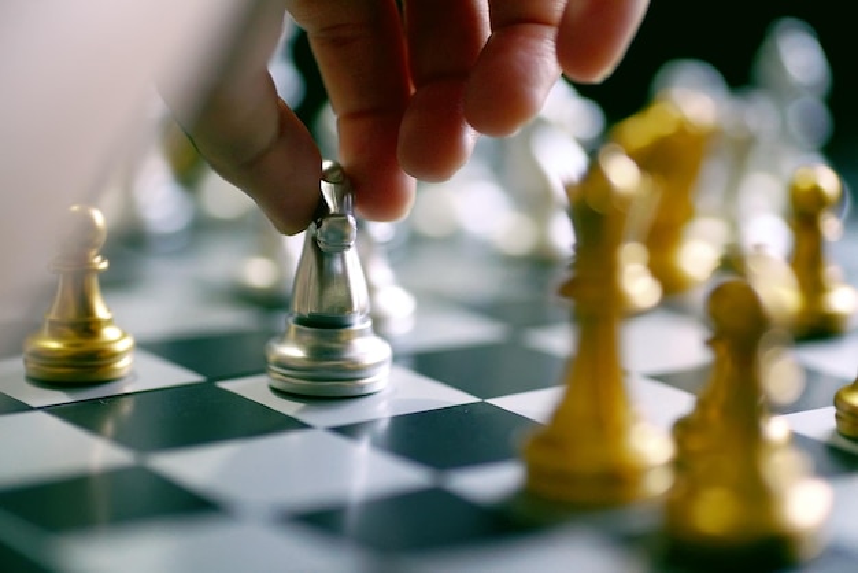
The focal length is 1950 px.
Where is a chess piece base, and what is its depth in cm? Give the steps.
Location: (755, 543)
Edges: (668, 553), (825, 518)
Size in pixels = sqrt((825 - 668)^2 + (553 - 518)^2) = 161 px
Real size ≈ 2.3 cm
Distance = focal length * real size / size in pixels = 1950 * 2.3 / 161 = 27.9 cm
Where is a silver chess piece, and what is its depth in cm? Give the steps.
Location: (329, 310)
Edges: (326, 395), (335, 165)
Size in pixels = sqrt((335 - 326)^2 + (395 - 165)^2) = 230 px
Real size ≈ 4.2 cm
Distance = focal length * real size / size in pixels = 1950 * 4.2 / 230 = 35.6 cm
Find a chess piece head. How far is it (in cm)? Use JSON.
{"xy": [736, 311], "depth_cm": 29.1}
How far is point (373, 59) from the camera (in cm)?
38.6
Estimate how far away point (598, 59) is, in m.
0.33
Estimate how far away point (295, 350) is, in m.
0.35
